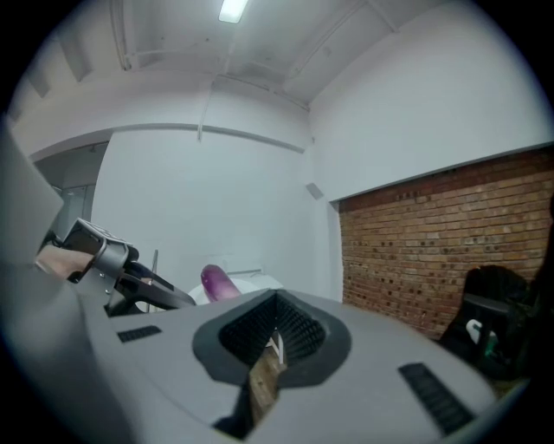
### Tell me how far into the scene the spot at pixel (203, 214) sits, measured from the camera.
1018 millimeters

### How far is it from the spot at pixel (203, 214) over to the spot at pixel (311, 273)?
1283 millimeters

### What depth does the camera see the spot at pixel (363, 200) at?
1238 millimeters

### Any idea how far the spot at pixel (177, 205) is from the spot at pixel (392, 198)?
1880 millimeters

